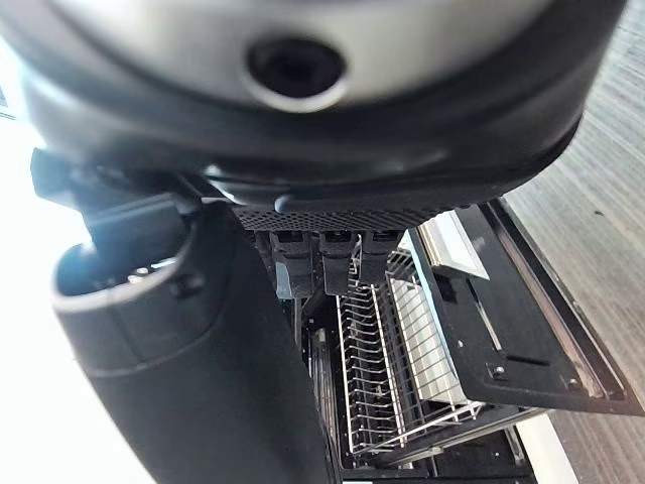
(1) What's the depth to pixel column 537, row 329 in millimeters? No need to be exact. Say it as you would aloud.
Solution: three hundred two millimetres
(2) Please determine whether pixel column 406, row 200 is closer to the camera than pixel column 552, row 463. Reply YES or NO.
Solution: YES
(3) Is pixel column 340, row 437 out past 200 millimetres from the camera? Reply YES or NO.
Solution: YES
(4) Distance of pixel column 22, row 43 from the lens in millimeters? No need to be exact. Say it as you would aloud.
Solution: thirty-eight millimetres
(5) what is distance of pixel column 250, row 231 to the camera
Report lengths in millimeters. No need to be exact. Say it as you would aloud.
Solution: one hundred thirteen millimetres
